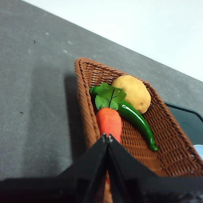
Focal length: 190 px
Input: Out of the potato at (133,92) and the carrot at (109,121), which is closer in?
Output: The carrot.
Input: i need the depth for the wicker basket at (172,148)
Output: 336 millimetres.
Input: How long is it, the potato at (133,92)?
Output: 85 millimetres.
